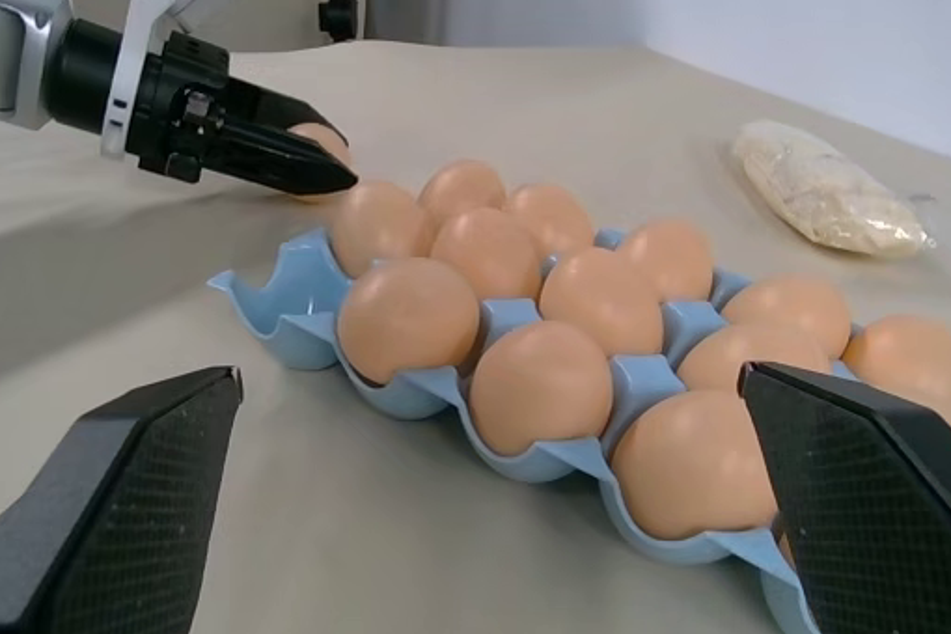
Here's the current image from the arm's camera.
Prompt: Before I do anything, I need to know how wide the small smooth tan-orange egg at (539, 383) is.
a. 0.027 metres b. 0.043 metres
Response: b.

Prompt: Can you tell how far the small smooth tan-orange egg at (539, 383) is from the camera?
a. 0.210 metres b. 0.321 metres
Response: a.

